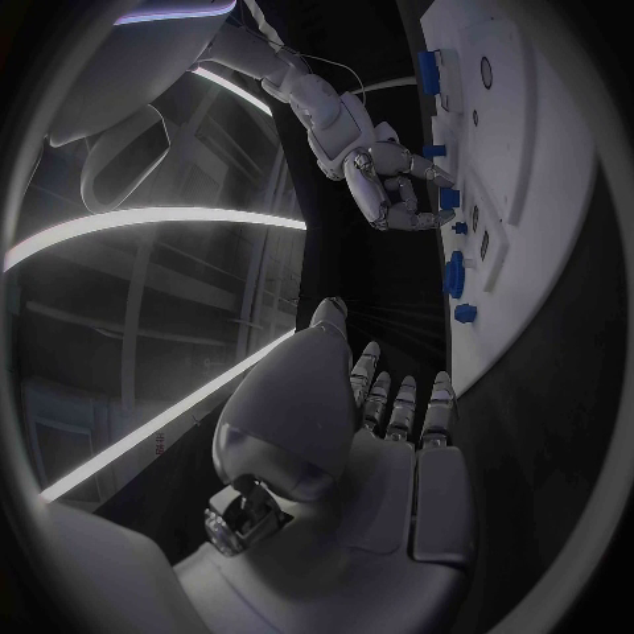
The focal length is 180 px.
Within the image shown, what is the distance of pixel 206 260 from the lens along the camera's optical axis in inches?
75.86

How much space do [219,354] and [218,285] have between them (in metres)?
0.73

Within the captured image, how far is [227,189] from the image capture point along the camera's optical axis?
7.056 ft

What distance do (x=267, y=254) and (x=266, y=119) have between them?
2.08 meters

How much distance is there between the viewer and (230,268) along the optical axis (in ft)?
7.32

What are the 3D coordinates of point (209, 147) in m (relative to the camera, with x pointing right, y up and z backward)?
(-1.479, 1.833, -1.734)

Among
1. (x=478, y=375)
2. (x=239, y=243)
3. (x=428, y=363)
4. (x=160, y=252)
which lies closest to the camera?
(x=478, y=375)

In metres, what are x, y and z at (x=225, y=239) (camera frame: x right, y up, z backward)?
(-1.247, 0.831, -2.114)

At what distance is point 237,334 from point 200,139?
2.23 metres

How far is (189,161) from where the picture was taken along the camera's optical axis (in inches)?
61.79

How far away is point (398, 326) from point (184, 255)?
7.199ft

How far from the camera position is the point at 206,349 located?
2026 mm

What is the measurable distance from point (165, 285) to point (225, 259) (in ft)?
2.77

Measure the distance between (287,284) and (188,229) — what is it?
1639 millimetres

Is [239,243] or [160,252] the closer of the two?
[160,252]

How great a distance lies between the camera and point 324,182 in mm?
1230

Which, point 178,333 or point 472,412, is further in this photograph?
point 178,333

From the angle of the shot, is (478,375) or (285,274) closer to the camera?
(478,375)

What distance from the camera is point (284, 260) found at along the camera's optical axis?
112.17 inches

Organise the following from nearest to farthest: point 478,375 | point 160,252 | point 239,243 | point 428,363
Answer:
point 478,375
point 428,363
point 160,252
point 239,243

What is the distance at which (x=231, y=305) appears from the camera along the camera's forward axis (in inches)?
87.02

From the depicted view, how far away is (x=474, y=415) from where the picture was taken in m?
0.13

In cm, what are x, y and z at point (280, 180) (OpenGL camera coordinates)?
(-70.3, 197.8, -284.5)
